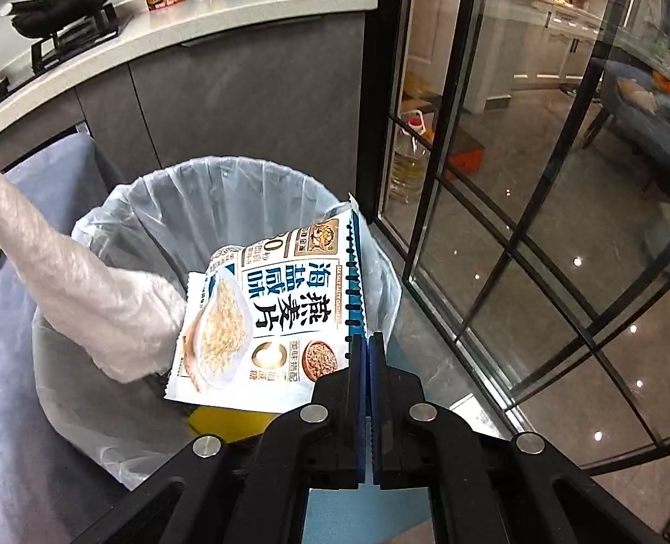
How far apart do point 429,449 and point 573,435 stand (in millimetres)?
807

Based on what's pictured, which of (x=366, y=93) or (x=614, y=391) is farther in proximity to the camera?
(x=366, y=93)

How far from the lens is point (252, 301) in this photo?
0.16 meters

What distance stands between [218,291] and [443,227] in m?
0.74

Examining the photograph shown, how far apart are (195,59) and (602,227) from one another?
0.79 metres

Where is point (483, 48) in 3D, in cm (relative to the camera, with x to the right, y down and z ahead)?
(24.7, -38.6, 45.8)

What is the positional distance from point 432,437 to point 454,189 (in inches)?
28.59

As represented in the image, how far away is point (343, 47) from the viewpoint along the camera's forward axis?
2.146ft

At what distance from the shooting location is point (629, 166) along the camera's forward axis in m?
0.33

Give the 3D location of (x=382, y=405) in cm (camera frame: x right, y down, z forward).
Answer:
(1.2, 3.5, 8.5)

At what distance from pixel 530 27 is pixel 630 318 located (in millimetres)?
487

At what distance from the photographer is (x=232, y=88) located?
626 millimetres

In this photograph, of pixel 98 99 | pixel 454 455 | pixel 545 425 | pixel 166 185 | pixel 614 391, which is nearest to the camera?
pixel 454 455

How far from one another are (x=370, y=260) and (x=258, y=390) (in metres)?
0.10

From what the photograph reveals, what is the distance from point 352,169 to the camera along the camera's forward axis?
98.0 centimetres

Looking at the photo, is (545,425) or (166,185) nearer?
(166,185)

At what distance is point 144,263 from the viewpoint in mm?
290

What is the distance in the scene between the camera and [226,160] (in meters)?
0.26

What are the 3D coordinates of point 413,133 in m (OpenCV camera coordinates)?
(0.205, -0.373, 0.852)

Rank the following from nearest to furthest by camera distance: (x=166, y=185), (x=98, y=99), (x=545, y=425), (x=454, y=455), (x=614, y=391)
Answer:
(x=454, y=455) → (x=166, y=185) → (x=614, y=391) → (x=98, y=99) → (x=545, y=425)

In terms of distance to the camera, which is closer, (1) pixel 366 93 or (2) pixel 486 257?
(2) pixel 486 257

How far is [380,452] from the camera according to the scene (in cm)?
7.0

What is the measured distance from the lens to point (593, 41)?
0.927 ft
